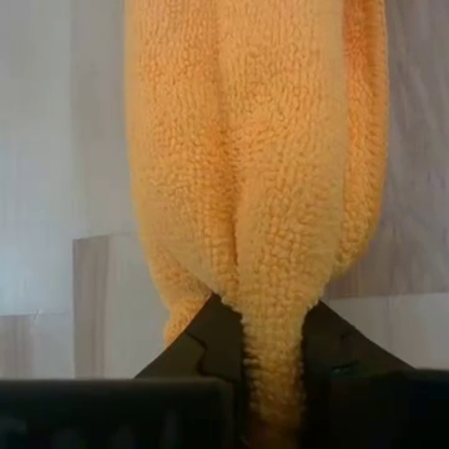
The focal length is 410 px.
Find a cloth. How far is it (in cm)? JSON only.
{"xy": [261, 187], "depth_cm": 8.7}
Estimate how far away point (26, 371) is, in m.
0.147
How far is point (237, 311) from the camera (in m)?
0.084
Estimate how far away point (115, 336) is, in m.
0.138
